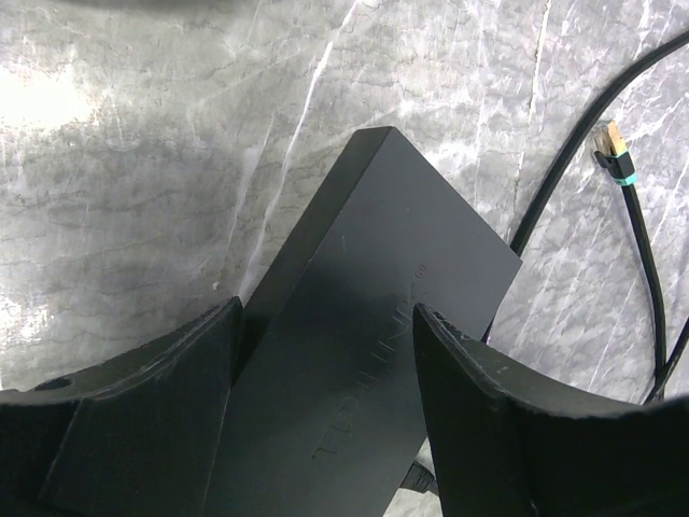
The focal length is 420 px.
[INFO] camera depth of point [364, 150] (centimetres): 15.2
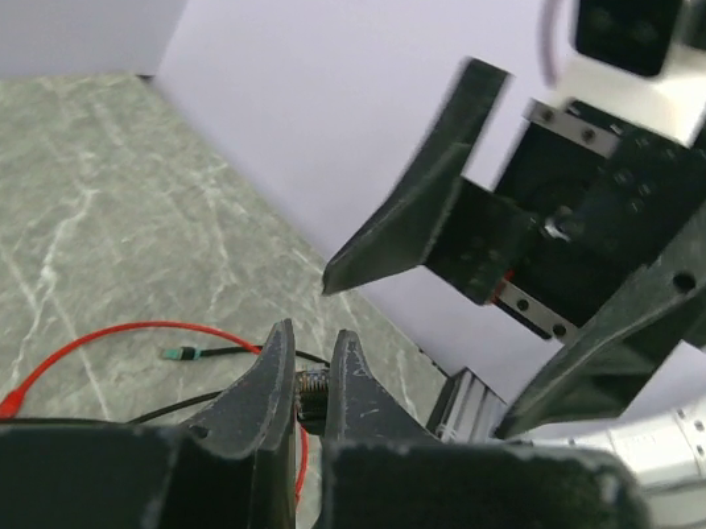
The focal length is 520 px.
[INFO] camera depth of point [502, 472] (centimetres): 3.2
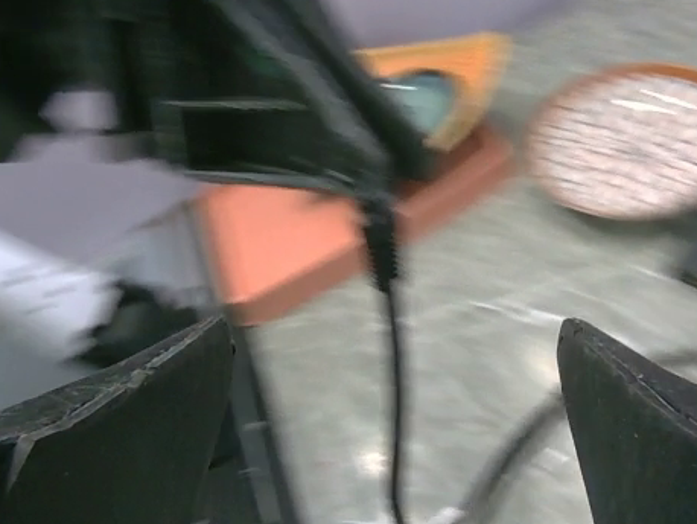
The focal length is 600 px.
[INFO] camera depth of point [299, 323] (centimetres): 63.9
